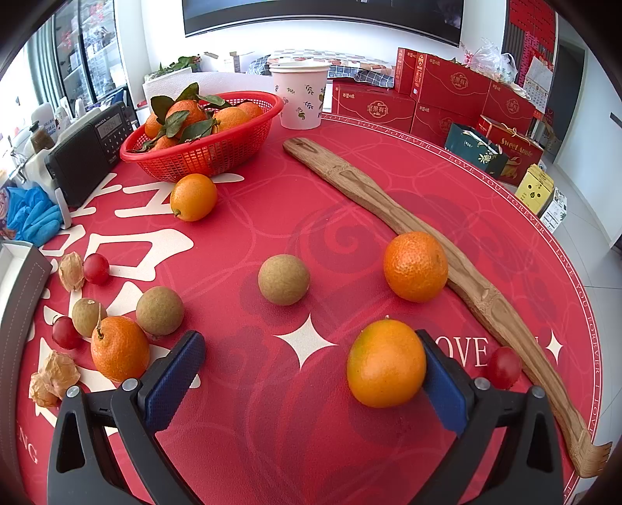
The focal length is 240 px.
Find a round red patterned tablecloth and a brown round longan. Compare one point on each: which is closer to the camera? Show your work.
Round red patterned tablecloth: pixel (272, 447), depth: about 8.2 cm
Brown round longan: pixel (284, 279), depth: about 10.9 cm
Comparison: 8.2 < 10.9
Closer: round red patterned tablecloth
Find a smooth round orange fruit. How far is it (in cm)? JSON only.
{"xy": [386, 363], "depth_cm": 7.8}
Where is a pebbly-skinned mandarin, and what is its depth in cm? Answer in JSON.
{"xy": [415, 266], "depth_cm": 10.1}
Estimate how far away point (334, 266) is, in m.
0.138
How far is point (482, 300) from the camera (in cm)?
11.3
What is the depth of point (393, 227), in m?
0.151
